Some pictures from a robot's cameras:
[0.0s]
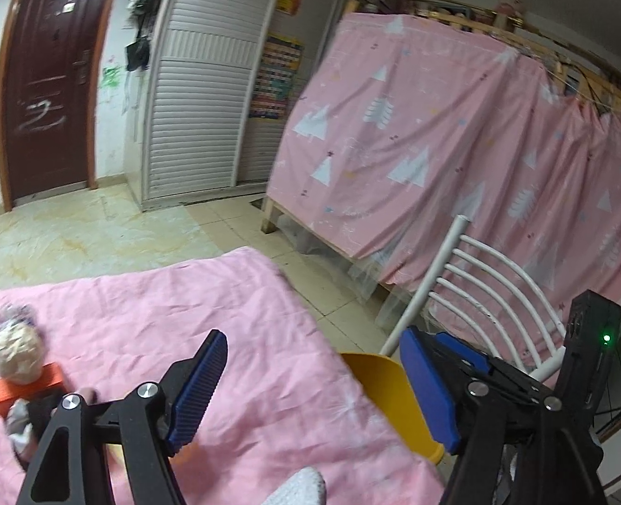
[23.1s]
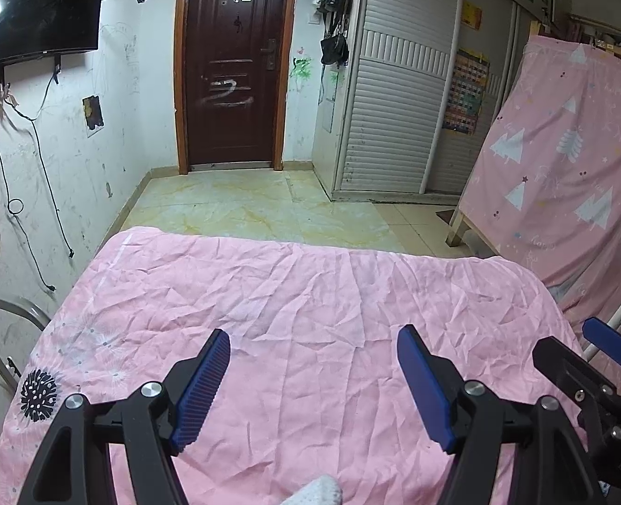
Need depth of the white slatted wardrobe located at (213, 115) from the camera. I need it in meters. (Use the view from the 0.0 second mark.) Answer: Depth: 1.69 m.
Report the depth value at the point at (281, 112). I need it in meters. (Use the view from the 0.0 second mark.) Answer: Estimated at 2.12 m.
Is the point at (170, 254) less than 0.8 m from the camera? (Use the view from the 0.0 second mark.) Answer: no
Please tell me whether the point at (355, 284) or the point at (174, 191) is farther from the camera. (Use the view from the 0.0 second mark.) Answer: That's the point at (174, 191).
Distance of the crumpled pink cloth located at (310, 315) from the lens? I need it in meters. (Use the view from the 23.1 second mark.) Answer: 0.25 m, roughly.
